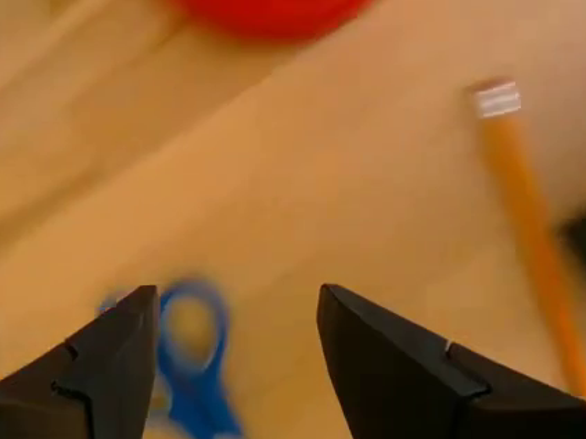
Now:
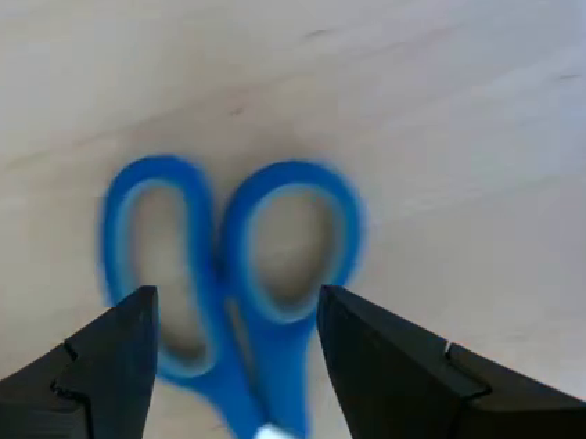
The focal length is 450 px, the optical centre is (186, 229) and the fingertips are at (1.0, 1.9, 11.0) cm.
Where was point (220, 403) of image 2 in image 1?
[190, 428]
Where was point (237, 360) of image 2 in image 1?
[188, 398]
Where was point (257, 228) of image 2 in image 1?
[177, 315]
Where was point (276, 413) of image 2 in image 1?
[220, 427]
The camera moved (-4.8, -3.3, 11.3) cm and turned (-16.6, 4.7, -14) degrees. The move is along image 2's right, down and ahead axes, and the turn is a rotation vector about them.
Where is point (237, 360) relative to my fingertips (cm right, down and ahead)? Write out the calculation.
In image 1: (188, 398)
Lens distortion: small
With the camera's turn undone = (188, 398) rotated by (16.6, -4.7, 14) degrees = (129, 253)
Disparity in x = 129 - 237 = -108 px
Pixels from centre = 129 - 186 = -57 px
Depth = (focal length * move right - pixels from centre * move ahead) / disparity = (450 * (-4.8) - (-57) * 11.3) / (-108) = (-2160 - (-644.1)) / (-108) = -1515.9 / (-108) = 14.0 cm
Right of the camera = (x - centre x) * depth / focal length = (237 - 186) * 14.0 / 450 = 1.6 cm
Down from the camera = (y - centre y) * depth / focal length = (360 - 229) * 14.0 / 450 = 4.1 cm
From the fingertips = (right, down, depth) - fingertips = (1.6, 4.1, 14.0) - (1.0, 1.9, 11.0) = (0.6, 2.2, 3.0) cm
Between the fingers? no
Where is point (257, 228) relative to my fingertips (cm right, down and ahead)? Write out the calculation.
In image 1: (177, 315)
Lens distortion: small
With the camera's turn undone = (177, 315) rotated by (16.6, -4.7, 14) degrees = (136, 176)
Disparity in x = 136 - 257 = -121 px
Pixels from centre = 136 - 186 = -50 px
Depth = (focal length * move right - pixels from centre * move ahead) / disparity = (450 * (-4.8) - (-50) * 11.3) / (-121) = (-2160 - (-565)) / (-121) = -1595 / (-121) = 13.2 cm
Right of the camera = (x - centre x) * depth / focal length = (257 - 186) * 13.2 / 450 = 2.1 cm
Down from the camera = (y - centre y) * depth / focal length = (228 - 229) * 13.2 / 450 = 0.0 cm
From the fingertips = (right, down, depth) - fingertips = (2.1, 0.0, 13.2) - (1.0, 1.9, 11.0) = (1.1, -1.9, 2.2) cm
Between the fingers? no
